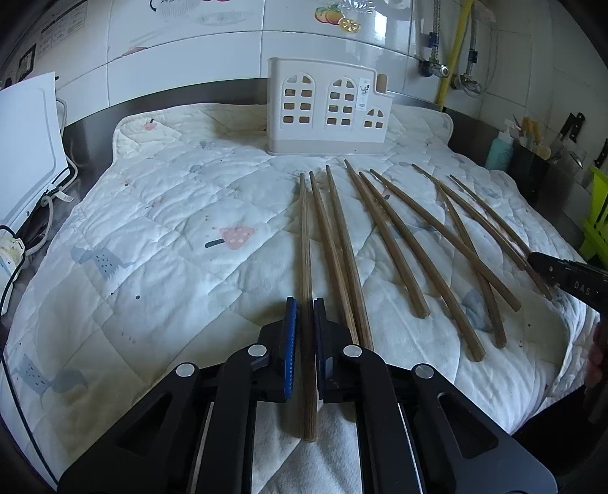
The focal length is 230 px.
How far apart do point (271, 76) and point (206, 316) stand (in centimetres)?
29.3

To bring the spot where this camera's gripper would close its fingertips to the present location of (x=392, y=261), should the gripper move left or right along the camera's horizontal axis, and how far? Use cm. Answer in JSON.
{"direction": "right", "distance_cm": 6.3}

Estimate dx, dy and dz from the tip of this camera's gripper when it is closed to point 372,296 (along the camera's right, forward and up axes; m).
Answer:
(0.041, 0.006, 0.004)

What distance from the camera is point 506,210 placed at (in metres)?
0.259

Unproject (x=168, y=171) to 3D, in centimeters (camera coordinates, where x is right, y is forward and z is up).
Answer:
(-18.3, 26.2, 9.9)

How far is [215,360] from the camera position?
0.322 feet

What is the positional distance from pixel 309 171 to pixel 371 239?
0.132 m

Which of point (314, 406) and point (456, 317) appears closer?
point (314, 406)

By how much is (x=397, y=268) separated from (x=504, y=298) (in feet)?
0.311

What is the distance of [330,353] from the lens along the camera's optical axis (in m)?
0.073

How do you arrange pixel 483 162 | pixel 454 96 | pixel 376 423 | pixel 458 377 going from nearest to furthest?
pixel 376 423 < pixel 458 377 < pixel 454 96 < pixel 483 162

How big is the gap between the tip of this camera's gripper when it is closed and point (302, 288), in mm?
12

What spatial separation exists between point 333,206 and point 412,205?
0.283 ft

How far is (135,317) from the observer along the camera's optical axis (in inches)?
4.20

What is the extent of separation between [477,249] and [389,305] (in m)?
0.127

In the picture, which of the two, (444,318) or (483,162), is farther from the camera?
(483,162)

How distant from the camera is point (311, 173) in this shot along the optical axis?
260 millimetres

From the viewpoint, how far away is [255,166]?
0.274m

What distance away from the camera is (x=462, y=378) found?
0.092m

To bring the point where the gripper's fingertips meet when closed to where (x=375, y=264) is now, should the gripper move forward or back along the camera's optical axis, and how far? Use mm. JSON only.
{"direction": "forward", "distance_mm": 28}

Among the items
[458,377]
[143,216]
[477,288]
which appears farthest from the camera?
[143,216]

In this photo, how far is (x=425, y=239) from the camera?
7.29 inches

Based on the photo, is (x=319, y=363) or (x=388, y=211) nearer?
(x=319, y=363)

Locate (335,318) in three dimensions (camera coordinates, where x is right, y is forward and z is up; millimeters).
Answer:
(16, 125, -40)

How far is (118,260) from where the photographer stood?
137 mm

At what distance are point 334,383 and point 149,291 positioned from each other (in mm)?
125

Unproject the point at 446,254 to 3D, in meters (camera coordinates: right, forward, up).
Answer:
(0.117, 0.171, -0.007)
